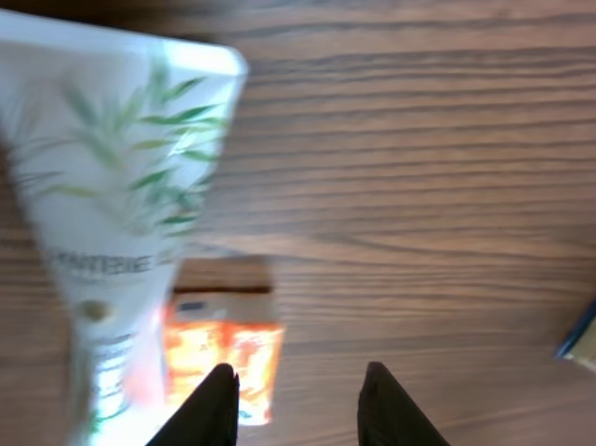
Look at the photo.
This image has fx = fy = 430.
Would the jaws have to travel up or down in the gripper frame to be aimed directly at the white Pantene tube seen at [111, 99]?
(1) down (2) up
2
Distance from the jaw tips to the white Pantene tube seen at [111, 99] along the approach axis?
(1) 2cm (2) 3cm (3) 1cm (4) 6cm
4
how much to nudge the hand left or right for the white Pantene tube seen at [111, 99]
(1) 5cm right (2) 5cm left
2
